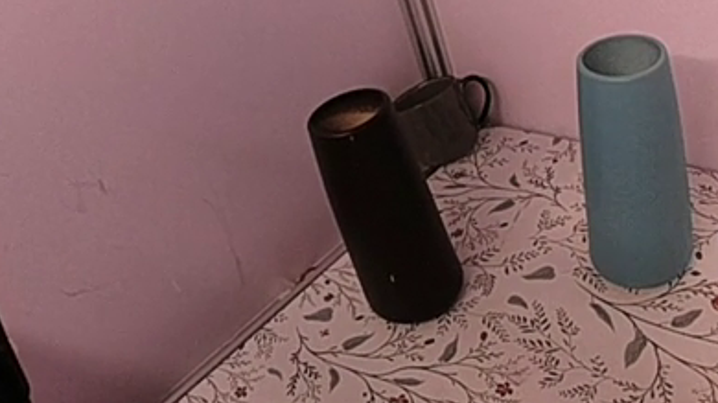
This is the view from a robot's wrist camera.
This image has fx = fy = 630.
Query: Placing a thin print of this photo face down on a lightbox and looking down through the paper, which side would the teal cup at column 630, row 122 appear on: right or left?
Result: Left.
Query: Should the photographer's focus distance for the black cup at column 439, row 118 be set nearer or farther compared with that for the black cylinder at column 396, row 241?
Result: Farther.
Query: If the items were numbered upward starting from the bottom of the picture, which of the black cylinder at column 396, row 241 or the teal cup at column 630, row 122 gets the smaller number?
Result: The black cylinder.
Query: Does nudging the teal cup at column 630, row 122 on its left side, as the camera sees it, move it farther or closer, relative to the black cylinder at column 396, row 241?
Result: Farther.
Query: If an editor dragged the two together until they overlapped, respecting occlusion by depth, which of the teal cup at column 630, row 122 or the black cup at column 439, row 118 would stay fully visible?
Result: The teal cup.
